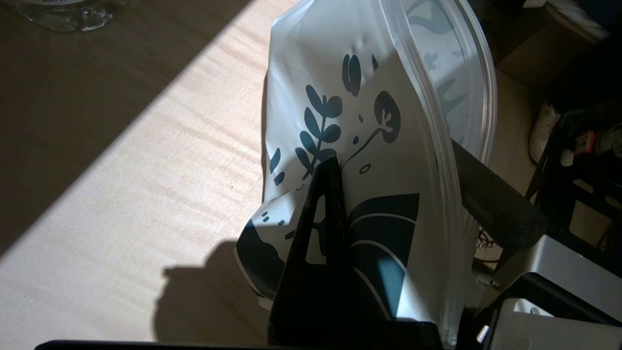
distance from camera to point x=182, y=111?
196 millimetres.
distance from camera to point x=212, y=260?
174 millimetres.
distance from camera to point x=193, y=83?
203 millimetres.
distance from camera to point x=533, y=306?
363 millimetres.
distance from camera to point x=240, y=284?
174 millimetres.
